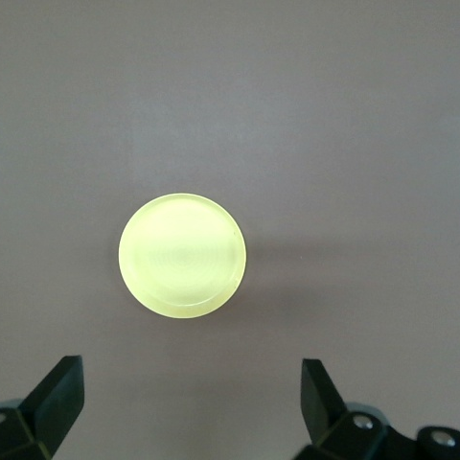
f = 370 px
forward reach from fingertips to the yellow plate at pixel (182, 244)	39.3 centimetres
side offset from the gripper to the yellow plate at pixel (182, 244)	4.1 centimetres to the left
